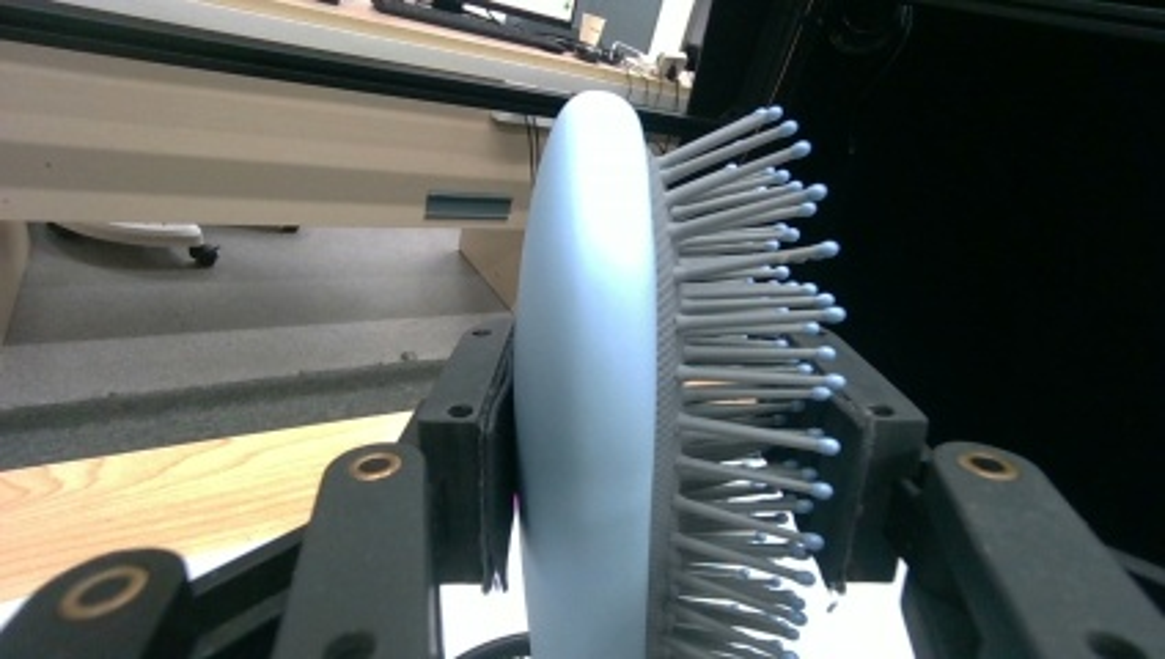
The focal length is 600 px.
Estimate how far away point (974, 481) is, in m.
0.066
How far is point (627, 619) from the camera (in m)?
0.074
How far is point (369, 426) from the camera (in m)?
0.371
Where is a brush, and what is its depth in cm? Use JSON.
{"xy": [669, 380], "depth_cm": 7.9}
